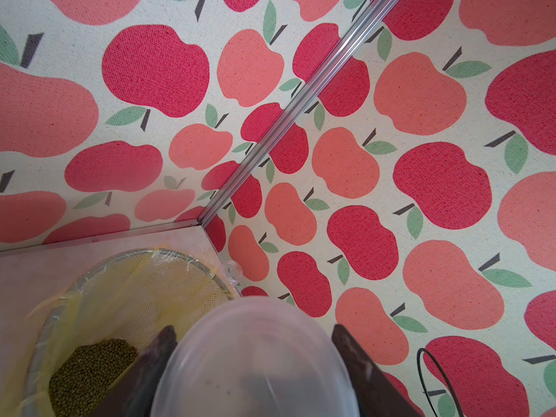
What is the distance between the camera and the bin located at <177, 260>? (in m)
0.32

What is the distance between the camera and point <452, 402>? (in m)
0.57

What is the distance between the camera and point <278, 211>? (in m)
0.73

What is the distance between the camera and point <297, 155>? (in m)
0.69

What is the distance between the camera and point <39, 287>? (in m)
0.38

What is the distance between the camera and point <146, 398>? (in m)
0.07

